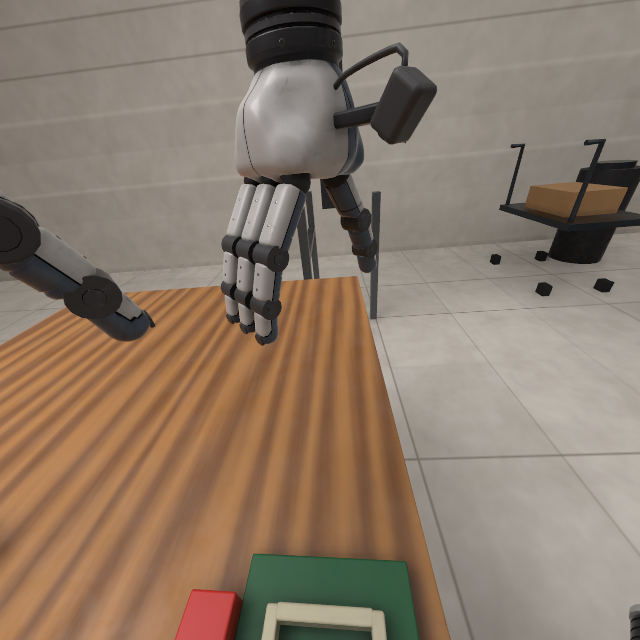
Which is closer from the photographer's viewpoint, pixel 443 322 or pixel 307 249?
pixel 307 249

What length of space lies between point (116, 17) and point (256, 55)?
396.7 centimetres

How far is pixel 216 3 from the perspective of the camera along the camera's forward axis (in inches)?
93.74

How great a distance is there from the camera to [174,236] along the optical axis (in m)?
3.504

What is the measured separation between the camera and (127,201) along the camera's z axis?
10.777 ft

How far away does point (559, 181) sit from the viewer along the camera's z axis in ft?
10.076

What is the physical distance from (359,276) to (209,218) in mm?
2075

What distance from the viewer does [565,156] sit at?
2941mm

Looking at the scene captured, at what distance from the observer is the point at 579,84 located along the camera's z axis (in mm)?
2620

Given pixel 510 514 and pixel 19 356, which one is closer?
pixel 19 356

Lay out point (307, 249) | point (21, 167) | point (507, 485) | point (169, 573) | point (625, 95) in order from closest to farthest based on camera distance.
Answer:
1. point (169, 573)
2. point (507, 485)
3. point (307, 249)
4. point (625, 95)
5. point (21, 167)

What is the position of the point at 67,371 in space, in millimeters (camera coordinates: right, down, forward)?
(-511, 104, 532)

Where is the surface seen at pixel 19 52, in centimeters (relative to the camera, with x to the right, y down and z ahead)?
(-294.7, -262.4, 258.1)

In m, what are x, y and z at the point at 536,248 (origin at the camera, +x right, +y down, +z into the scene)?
(2.625, -0.867, 3.191)

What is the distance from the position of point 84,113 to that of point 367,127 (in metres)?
3.044

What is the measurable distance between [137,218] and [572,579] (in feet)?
15.004

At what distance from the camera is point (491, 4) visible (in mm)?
2350

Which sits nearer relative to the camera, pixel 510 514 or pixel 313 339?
pixel 313 339

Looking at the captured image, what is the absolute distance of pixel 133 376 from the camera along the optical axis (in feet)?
1.645

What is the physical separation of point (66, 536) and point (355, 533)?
0.312 m

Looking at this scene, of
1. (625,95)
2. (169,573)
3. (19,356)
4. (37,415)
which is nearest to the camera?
(169,573)

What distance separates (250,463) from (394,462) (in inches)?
7.12

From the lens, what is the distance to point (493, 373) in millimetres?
1555
